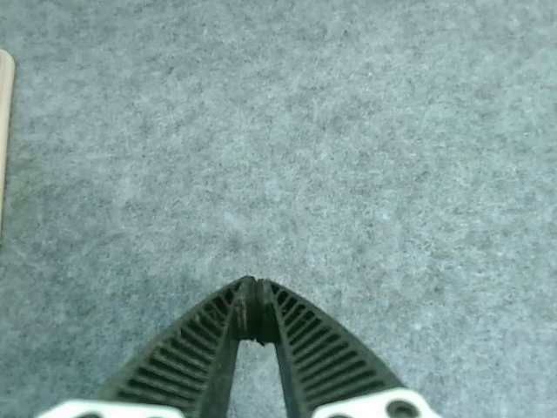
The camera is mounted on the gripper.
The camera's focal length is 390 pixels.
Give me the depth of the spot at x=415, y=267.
The spot at x=415, y=267 sits about 6.8 in away.
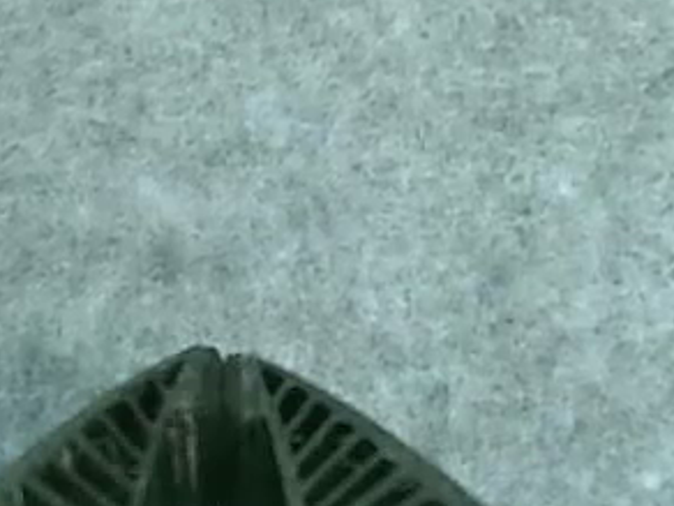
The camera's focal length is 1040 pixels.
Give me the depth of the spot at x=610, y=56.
The spot at x=610, y=56 sits about 7.6 in away.
